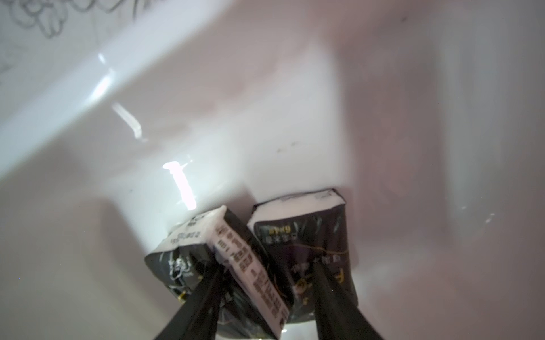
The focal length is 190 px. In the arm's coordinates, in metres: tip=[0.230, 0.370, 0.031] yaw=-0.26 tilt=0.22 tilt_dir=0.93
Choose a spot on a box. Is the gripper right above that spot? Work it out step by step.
Box: at (265, 88)
Spot straight below the gripper: (269, 275)
Error right in the picture ~ -0.001 m
Error up in the picture ~ 0.083 m
Picture right, in the arm's axes = (cos(yaw), sin(yaw)) = (cos(-0.26), sin(-0.26)) = (0.966, -0.257)
Picture up, in the arm's axes = (-sin(yaw), cos(yaw)) = (0.257, 0.966)
Move = error right * picture right + error up * picture up = -0.001 * (0.966, -0.257) + 0.083 * (0.257, 0.966) = (0.020, 0.080) m
Target = tip + move = (0.230, 0.370) + (0.020, 0.080) = (0.250, 0.450) m
Distance to move = sqrt(0.020**2 + 0.080**2) = 0.082 m
Lined up (within 0.02 m)? 0.082 >= 0.02, so no
